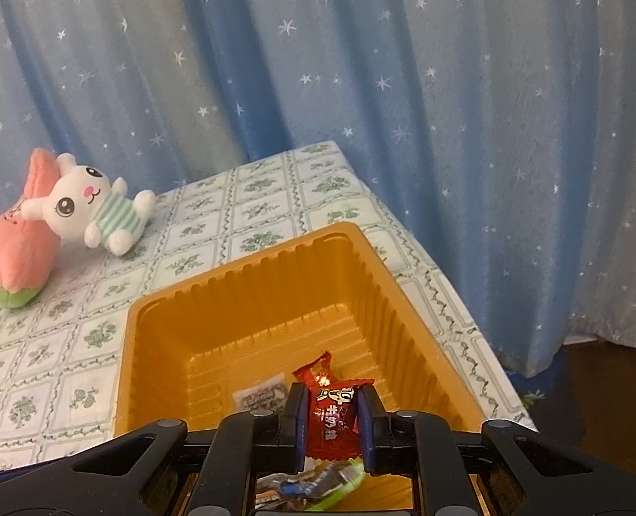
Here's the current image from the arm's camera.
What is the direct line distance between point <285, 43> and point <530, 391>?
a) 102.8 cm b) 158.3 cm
a
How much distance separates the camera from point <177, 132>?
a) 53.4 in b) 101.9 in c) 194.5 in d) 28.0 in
d
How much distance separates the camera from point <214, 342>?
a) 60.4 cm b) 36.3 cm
b
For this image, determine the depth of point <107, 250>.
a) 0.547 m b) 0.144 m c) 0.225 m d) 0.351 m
a
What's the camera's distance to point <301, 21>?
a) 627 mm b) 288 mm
a
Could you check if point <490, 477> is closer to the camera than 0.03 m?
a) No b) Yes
a
